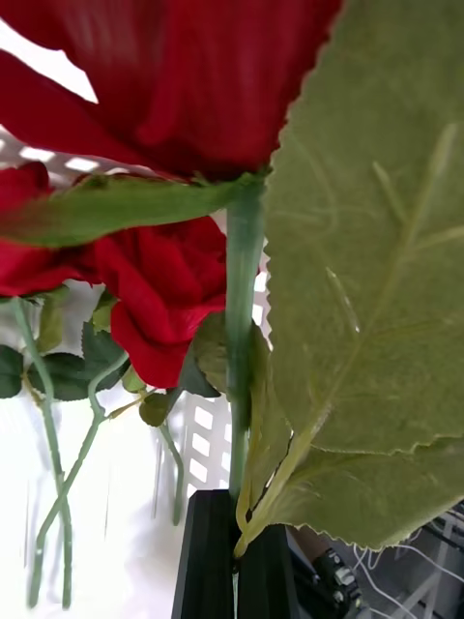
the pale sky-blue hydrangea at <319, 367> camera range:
not in this picture
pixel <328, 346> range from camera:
6.6 cm
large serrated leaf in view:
true
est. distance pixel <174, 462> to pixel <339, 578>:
41.7 cm
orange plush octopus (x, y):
orange plush octopus not visible
